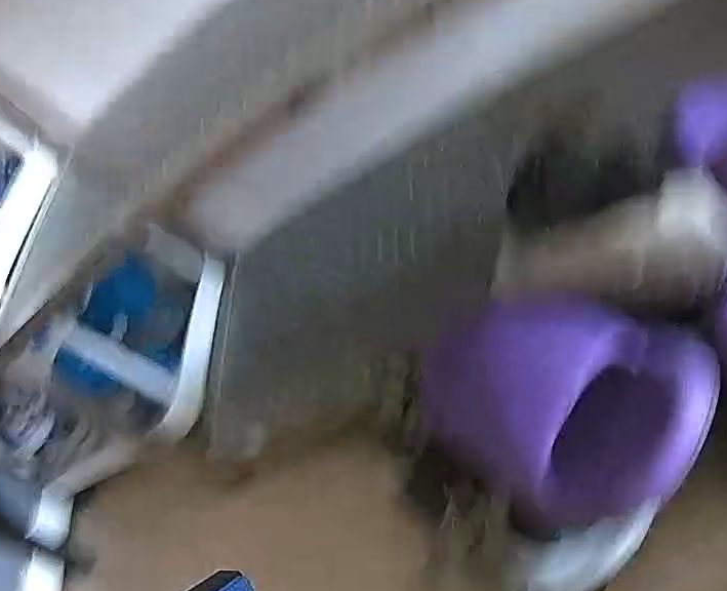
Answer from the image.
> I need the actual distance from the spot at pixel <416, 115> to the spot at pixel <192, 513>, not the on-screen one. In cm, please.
Straight line: 48.0 cm.
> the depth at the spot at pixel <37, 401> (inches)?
The spot at pixel <37, 401> sits about 33.9 in away.
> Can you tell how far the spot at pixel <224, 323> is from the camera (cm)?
Estimated at 82.7 cm.
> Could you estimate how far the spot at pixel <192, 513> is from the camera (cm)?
Its depth is about 77.9 cm.
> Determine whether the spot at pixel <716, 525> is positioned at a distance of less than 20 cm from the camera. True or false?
false
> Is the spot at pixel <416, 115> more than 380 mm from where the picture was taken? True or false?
true
